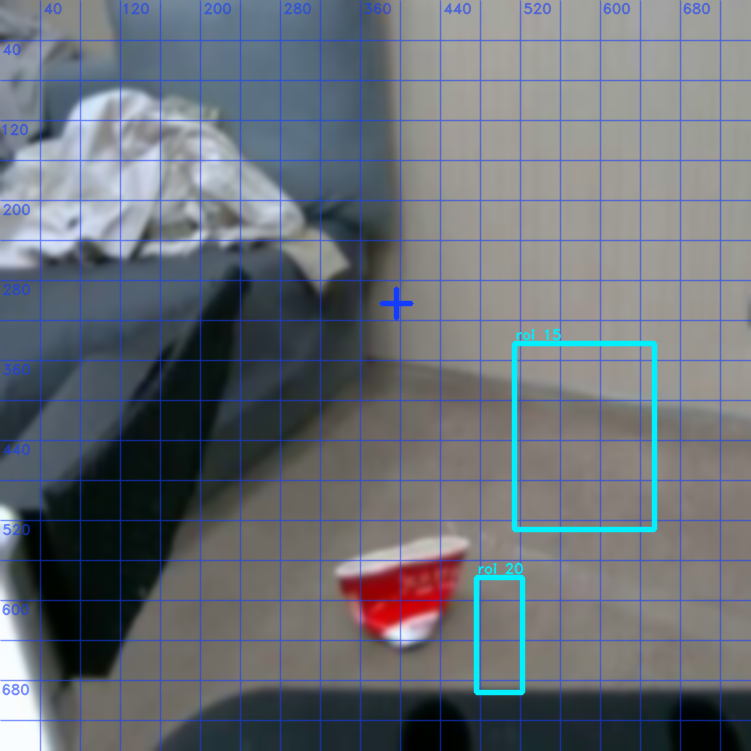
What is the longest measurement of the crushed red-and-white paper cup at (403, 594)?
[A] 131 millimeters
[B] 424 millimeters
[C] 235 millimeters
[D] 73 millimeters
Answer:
A
